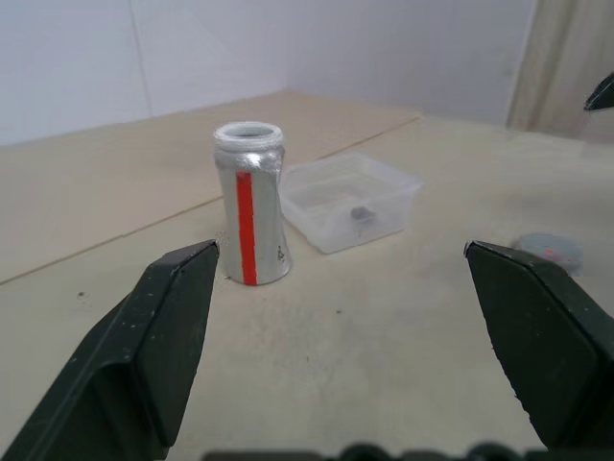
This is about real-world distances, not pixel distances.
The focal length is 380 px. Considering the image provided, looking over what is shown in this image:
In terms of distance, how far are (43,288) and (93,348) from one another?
25.6 centimetres

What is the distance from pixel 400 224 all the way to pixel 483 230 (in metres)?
0.074

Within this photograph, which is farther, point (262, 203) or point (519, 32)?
point (519, 32)

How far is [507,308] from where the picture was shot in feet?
0.273

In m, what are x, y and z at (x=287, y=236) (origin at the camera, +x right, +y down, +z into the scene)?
(-0.019, 0.005, 0.331)

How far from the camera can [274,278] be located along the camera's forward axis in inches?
10.85

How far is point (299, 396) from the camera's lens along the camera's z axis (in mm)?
194

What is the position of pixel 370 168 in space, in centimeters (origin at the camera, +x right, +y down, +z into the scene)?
(6.4, -6.4, 39.3)

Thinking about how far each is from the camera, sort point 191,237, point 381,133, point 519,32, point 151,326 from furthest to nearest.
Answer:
point 519,32 → point 381,133 → point 191,237 → point 151,326

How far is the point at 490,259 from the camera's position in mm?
90

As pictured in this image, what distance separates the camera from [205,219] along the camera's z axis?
35.8 centimetres

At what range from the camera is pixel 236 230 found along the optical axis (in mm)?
252

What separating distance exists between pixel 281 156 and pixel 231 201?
1.71 inches

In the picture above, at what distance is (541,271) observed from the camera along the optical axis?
7.6cm

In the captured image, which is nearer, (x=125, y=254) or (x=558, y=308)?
(x=558, y=308)

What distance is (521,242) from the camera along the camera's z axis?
0.311 meters

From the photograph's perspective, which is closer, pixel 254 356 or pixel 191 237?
pixel 254 356

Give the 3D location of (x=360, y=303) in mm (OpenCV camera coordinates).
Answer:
(35, 49, 257)

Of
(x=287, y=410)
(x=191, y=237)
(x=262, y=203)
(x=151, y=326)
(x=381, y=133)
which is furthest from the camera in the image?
(x=381, y=133)

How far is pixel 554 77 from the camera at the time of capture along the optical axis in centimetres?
91.7

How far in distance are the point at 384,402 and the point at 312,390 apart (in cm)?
3.7

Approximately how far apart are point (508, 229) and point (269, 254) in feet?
0.727

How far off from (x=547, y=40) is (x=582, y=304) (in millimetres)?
1091
